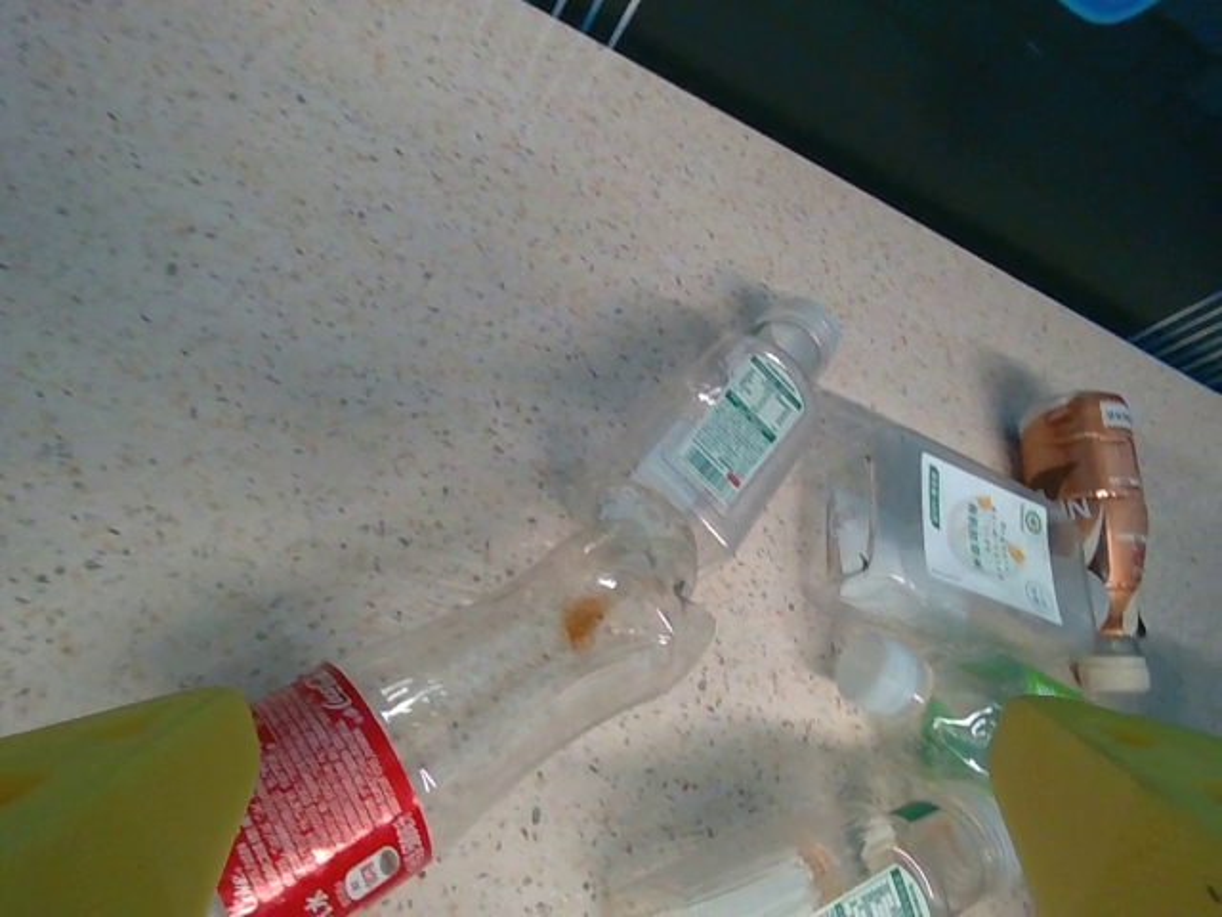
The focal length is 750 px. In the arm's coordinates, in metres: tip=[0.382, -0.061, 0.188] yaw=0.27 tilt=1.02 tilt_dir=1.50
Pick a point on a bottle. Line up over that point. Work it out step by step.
Bottle: at (392, 746)
Going straight down, the gripper lands at: (402, 774)
Error right in the image ≈ -0.003 m
Error up in the image ≈ 0.007 m
Image right, in the arm's axes = (cos(yaw), sin(yaw)) = (cos(0.27), sin(0.27)) = (0.964, 0.267)
Image up, in the arm's axes = (-sin(yaw), cos(yaw)) = (-0.267, 0.964)
Move = error right * image right + error up * image up = -0.003 * (0.964, 0.267) + 0.007 * (-0.267, 0.964) = (-0.005, 0.006) m
Target = tip + move = (0.382, -0.061) + (-0.005, 0.006) = (0.377, -0.055) m
Distance to move = sqrt((-0.005)^2 + 0.006^2) = 0.008 m
Lined up before moving (within 0.02 m)? 0.008 < 0.02, so yes
